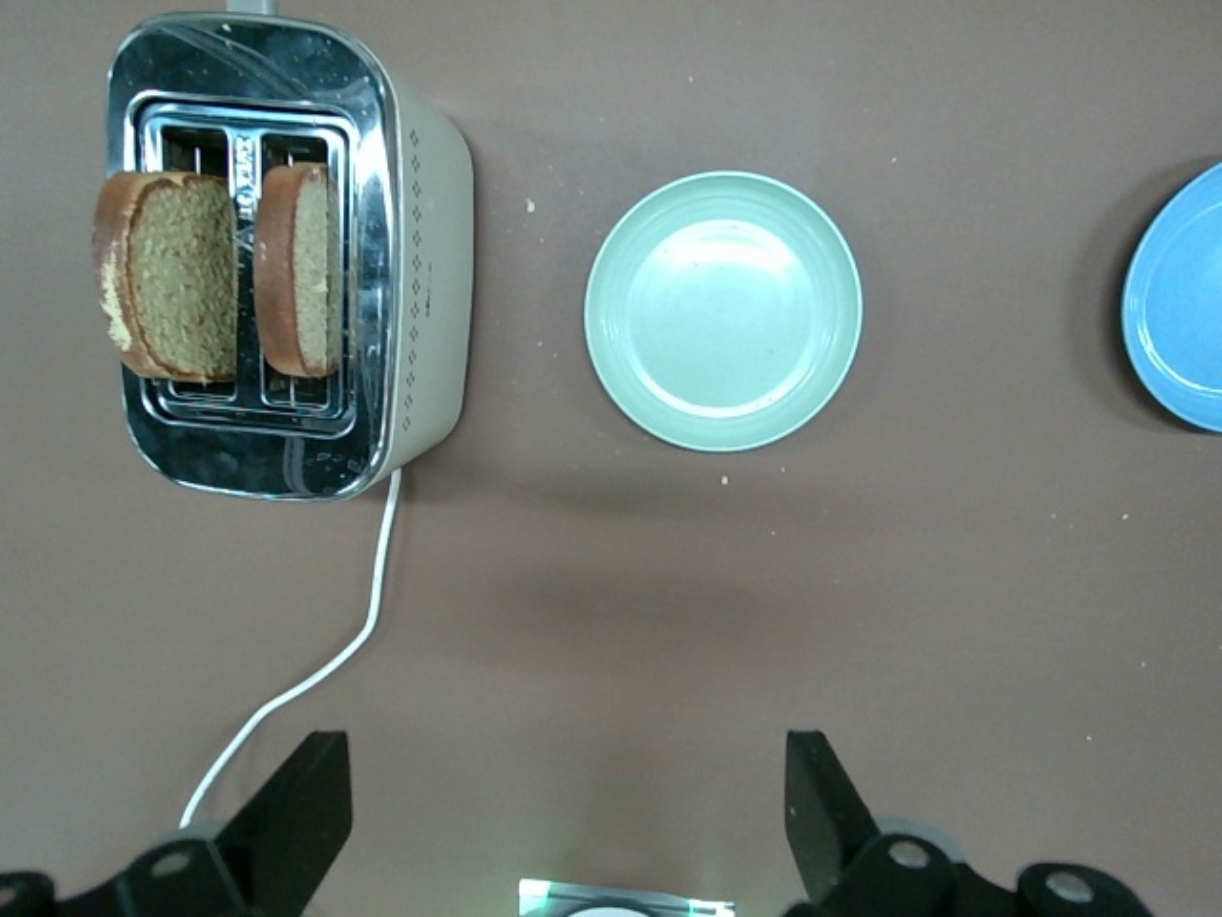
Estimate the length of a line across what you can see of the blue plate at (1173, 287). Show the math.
Actual span ≈ 14.8 cm
Edges: (1172, 199), (1172, 411)
Span in pixels = 411 − 199 = 212 px
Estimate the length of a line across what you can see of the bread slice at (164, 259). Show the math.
Actual span ≈ 9.9 cm
Edges: (164, 172), (164, 377)
Span in pixels = 377 − 172 = 205 px
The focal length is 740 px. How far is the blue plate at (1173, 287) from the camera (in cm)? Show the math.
Depth = focal length × actual span ÷ span in pixels = 740 × 14.8 ÷ 212 = 51.7 cm
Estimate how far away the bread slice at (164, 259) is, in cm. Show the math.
Depth = focal length × actual span ÷ span in pixels = 740 × 9.9 ÷ 205 = 35.7 cm
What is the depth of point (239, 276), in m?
0.39
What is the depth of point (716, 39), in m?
0.51
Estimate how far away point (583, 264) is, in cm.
55.1
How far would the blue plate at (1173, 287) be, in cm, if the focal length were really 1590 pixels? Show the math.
Depth = focal length × actual span ÷ span in pixels = 1590 × 14.8 ÷ 212 = 111.0 cm
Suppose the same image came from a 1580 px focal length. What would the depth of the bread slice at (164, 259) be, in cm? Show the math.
Depth = focal length × actual span ÷ span in pixels = 1580 × 9.9 ÷ 205 = 76.3 cm
